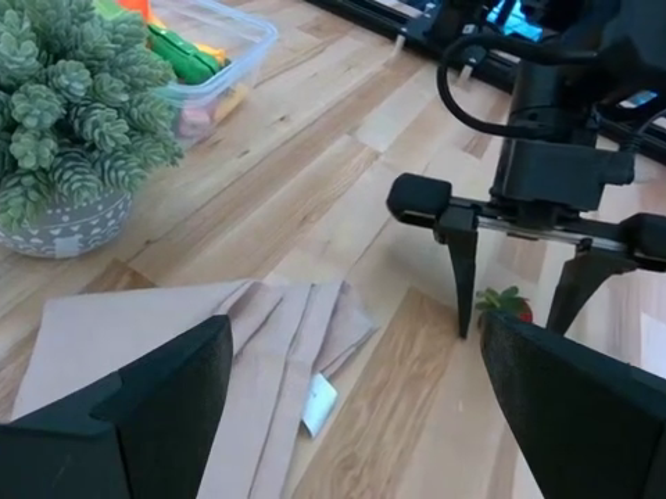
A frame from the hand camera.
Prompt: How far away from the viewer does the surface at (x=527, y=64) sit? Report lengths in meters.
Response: Roughly 0.300 meters.

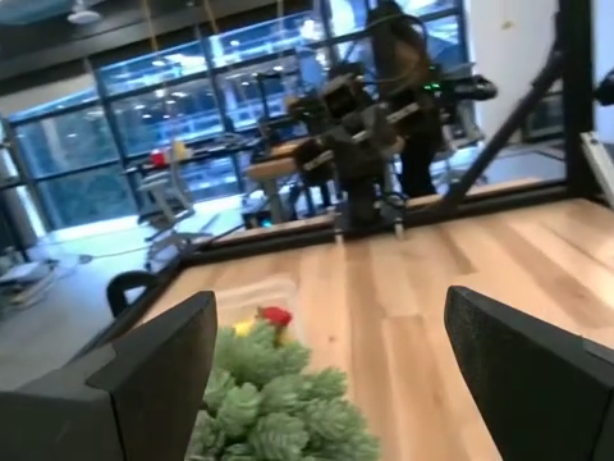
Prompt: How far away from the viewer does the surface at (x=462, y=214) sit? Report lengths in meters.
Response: Roughly 0.743 meters.

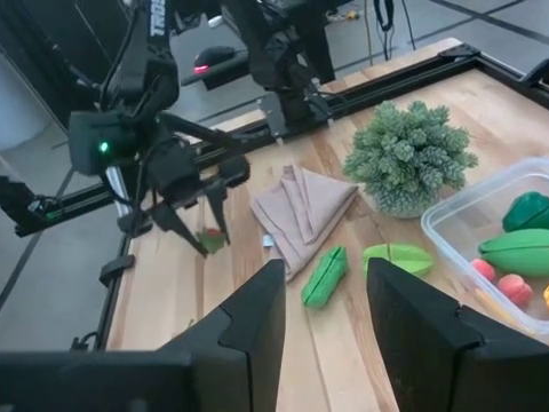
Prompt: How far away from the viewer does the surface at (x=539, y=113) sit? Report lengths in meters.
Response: Roughly 0.560 meters.

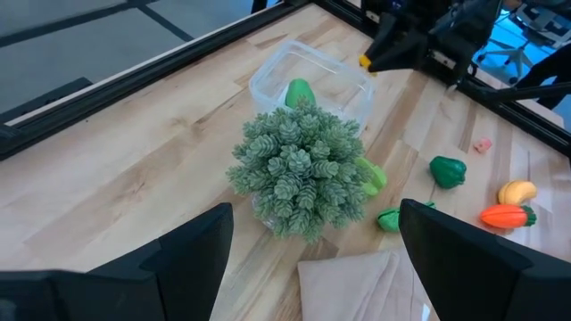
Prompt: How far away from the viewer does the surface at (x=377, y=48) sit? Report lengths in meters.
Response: Roughly 0.406 meters.

